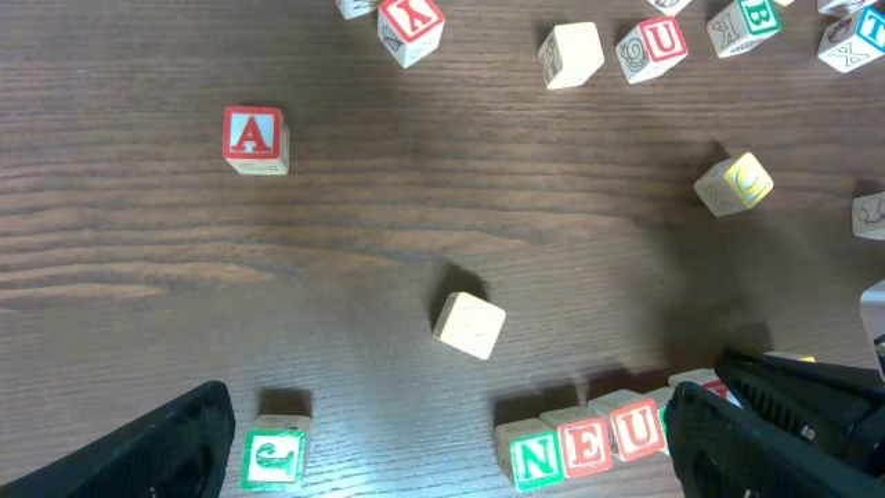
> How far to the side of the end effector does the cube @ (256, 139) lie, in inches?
4 inches left
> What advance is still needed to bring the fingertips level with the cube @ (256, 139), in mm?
roughly 177 millimeters
